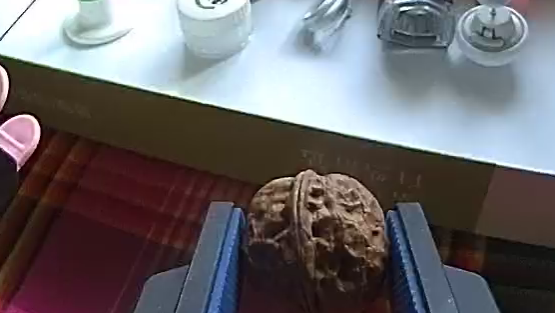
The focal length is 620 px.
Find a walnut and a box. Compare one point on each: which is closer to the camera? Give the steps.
Walnut: pixel (314, 233), depth ≈ 10.5 cm
Box: pixel (520, 115), depth ≈ 19.5 cm
Compare the depths: 10.5 < 19.5
Closer to the camera: walnut
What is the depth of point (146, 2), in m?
0.251
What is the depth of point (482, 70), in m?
0.211
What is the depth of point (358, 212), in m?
0.110
